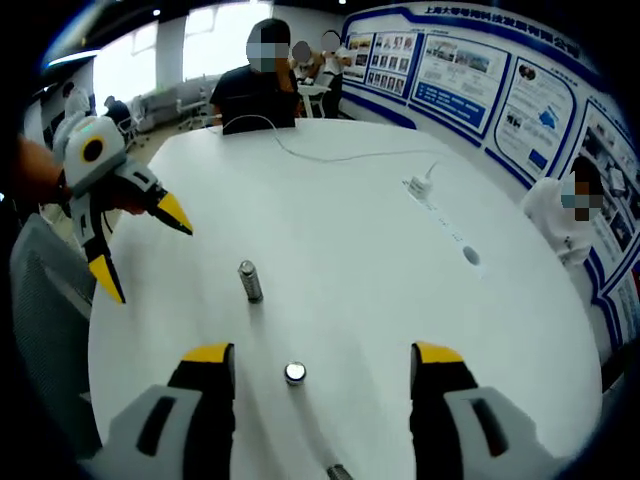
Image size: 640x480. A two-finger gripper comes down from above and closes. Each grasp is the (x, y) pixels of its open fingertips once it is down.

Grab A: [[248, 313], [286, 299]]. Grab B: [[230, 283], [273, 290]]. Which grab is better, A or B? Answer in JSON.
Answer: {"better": "B", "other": "misses"}

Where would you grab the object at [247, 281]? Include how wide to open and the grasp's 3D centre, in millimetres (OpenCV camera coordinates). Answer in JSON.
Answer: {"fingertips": [[233, 291], [270, 281]], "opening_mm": 38, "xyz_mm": [-69, 38, 190]}

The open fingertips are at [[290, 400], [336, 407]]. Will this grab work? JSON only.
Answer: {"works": false, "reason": "slips"}

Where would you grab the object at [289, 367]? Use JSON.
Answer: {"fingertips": [[272, 372], [317, 378]]}

